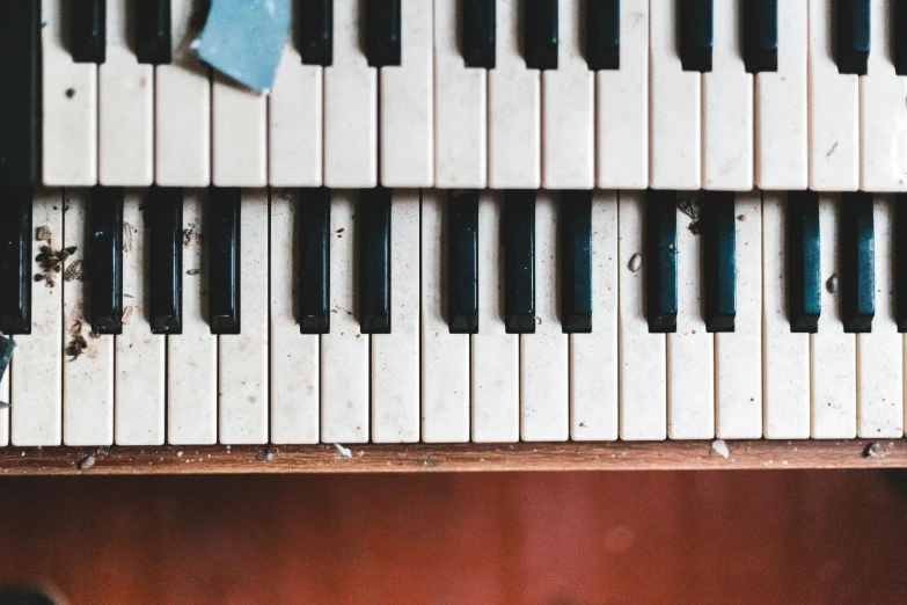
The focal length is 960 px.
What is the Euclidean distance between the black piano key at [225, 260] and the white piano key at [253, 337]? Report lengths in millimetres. 38mm.
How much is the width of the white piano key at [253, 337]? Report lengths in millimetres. 23mm.
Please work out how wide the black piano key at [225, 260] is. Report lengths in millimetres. 14mm.
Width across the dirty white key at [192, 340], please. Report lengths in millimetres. 23mm.
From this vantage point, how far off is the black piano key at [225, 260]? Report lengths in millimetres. 439mm.
